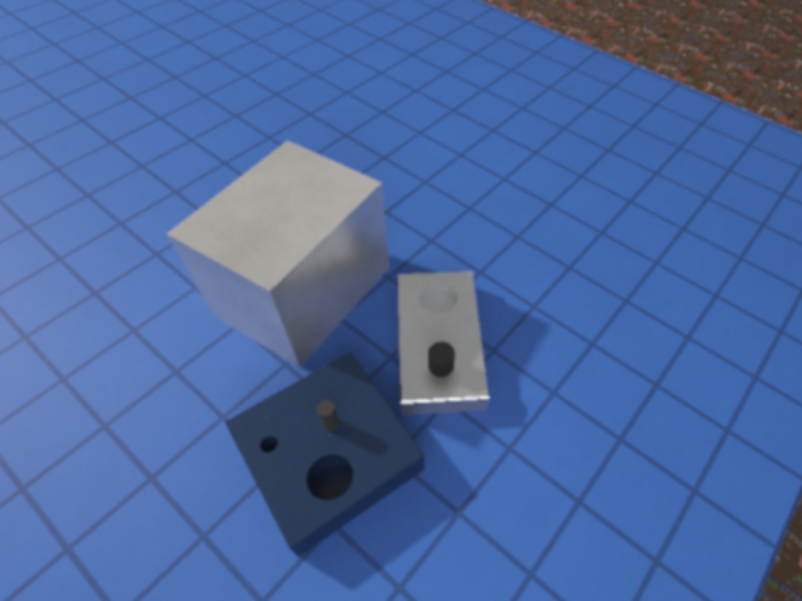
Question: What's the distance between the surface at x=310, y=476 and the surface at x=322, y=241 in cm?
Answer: 9.6

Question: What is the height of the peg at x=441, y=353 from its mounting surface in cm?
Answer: 1.1

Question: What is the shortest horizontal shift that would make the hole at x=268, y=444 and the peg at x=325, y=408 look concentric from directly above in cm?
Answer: 2.6

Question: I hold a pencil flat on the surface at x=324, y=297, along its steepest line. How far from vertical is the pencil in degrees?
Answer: 0

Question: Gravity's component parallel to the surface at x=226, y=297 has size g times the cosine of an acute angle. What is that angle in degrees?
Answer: 0

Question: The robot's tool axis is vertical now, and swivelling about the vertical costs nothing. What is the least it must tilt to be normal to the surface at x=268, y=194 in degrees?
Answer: 0

